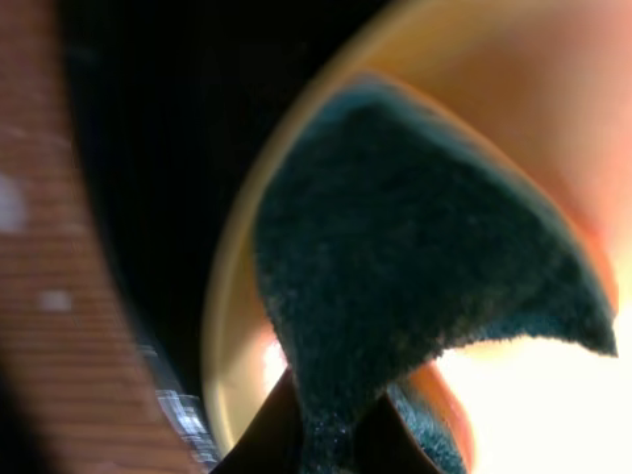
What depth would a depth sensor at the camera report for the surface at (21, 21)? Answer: 0.094 m
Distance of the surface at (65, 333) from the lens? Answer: 0.125 m
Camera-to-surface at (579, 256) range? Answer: 0.093 m
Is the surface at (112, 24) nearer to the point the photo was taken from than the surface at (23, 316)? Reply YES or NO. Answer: YES
